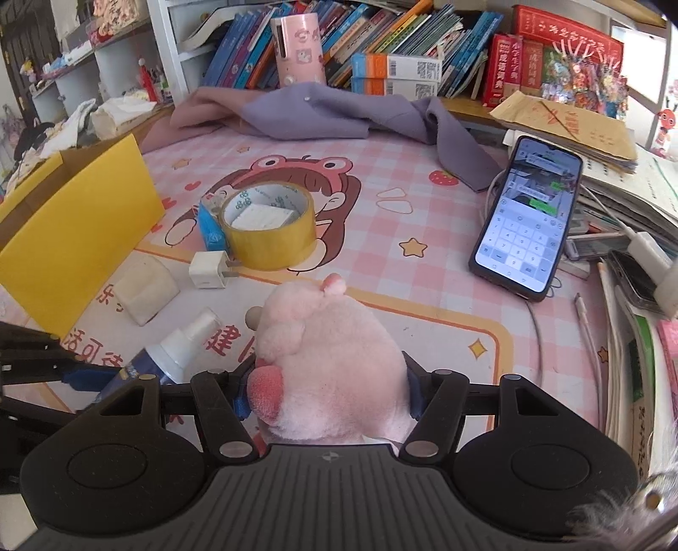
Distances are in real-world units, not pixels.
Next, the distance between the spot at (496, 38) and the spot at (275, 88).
Close to 449 mm.
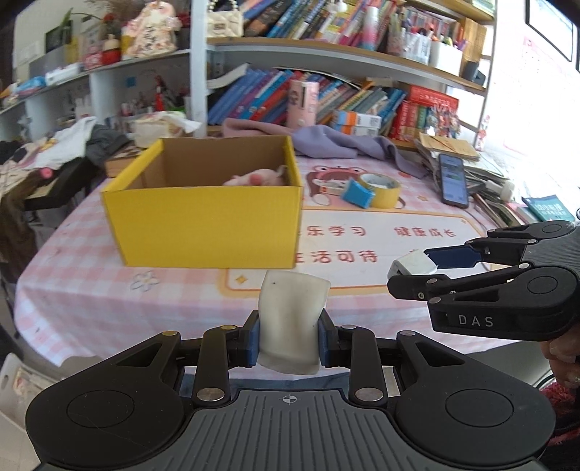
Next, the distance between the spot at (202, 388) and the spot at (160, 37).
Close to 848 mm.
